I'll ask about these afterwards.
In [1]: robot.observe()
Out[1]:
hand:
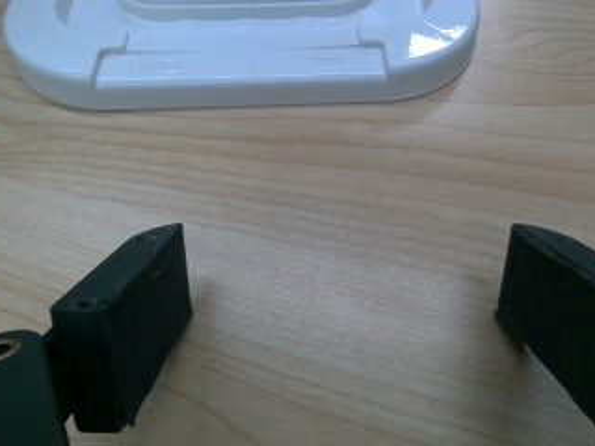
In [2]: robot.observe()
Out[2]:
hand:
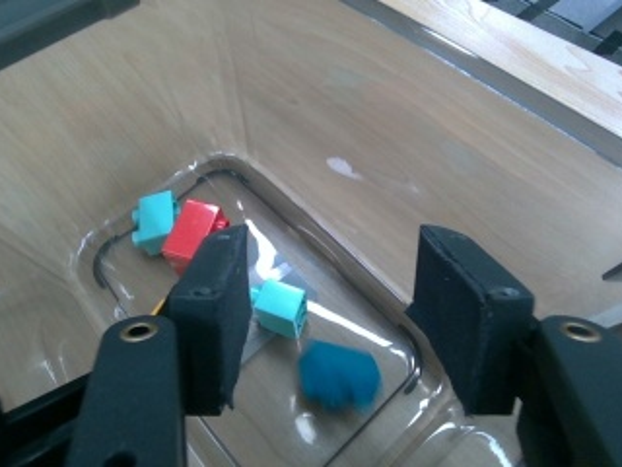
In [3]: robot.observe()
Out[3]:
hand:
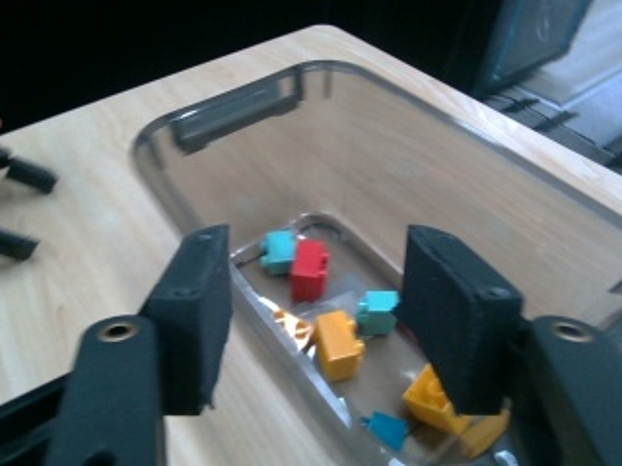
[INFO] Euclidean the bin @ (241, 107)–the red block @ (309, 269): 0.116 m
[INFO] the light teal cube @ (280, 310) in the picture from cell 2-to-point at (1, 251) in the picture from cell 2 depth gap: 0.062 m
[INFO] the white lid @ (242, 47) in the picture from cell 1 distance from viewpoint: 0.137 m
